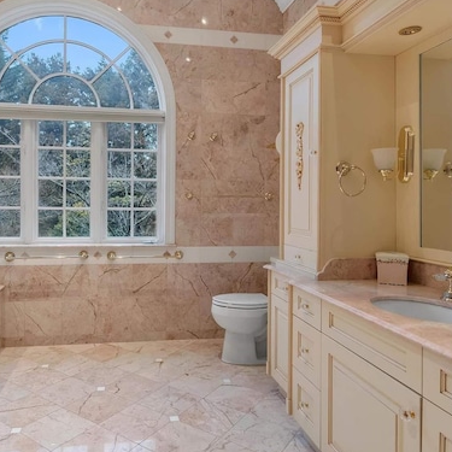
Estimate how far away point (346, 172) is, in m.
2.150
